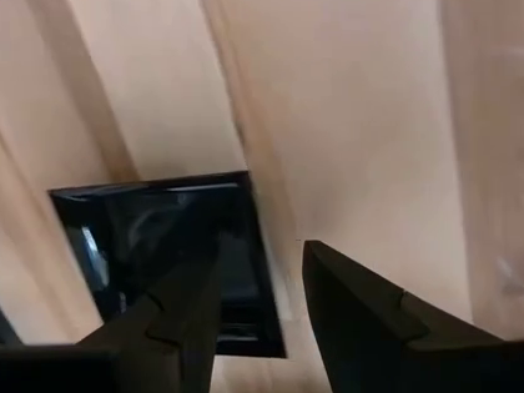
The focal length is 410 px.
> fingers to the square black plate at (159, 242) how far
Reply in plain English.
Distance from the fingertips to the square black plate at (159, 242): 1.4 inches.
